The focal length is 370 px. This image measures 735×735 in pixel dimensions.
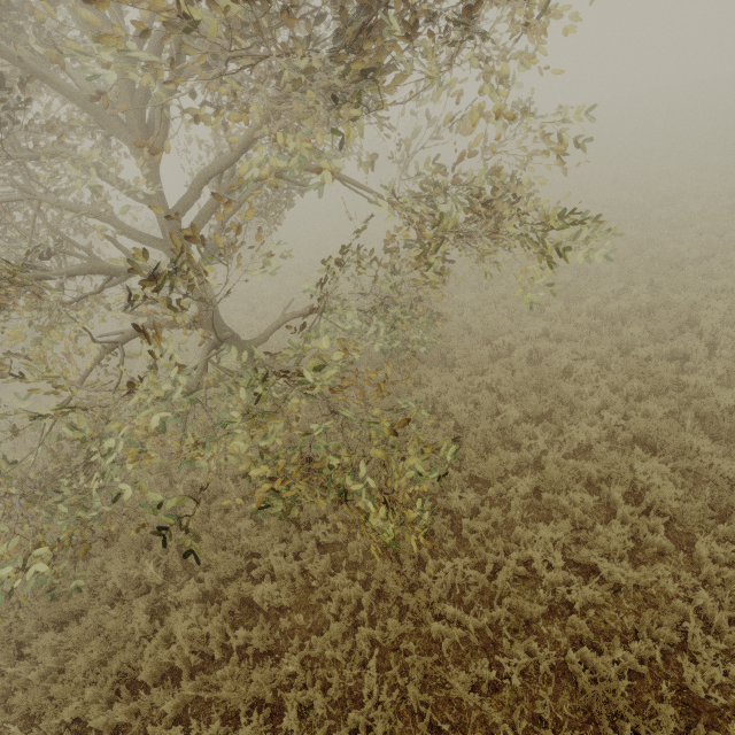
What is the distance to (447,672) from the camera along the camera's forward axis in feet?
16.7

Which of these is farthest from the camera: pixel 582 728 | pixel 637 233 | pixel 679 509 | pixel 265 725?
pixel 637 233

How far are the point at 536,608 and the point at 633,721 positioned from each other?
1356mm

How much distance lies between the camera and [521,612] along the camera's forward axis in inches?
215

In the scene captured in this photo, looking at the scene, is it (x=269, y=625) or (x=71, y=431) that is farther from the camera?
(x=269, y=625)

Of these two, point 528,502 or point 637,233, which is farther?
point 637,233

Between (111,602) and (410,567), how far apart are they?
227 inches

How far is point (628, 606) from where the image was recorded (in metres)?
5.21

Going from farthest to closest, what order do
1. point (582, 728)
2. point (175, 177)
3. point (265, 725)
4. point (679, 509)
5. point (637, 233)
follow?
point (175, 177) → point (637, 233) → point (679, 509) → point (265, 725) → point (582, 728)

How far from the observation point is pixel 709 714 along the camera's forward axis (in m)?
4.29

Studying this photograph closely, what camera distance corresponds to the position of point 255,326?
14133 mm

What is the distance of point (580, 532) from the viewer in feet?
20.1

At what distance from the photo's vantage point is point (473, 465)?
731cm

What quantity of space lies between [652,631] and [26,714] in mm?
9386

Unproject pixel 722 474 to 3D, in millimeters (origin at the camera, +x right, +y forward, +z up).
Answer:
(5996, 6199, -1811)

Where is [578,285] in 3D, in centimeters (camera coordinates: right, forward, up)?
(613, 1070, 239)

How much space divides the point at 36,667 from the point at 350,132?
30.1ft

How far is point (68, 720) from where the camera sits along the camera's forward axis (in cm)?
526

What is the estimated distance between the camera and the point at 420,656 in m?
5.04

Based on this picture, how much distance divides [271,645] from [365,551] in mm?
2016

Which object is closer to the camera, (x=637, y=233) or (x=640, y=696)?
(x=640, y=696)

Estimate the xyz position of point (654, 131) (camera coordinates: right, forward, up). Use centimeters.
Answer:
(1810, 2322, 1491)
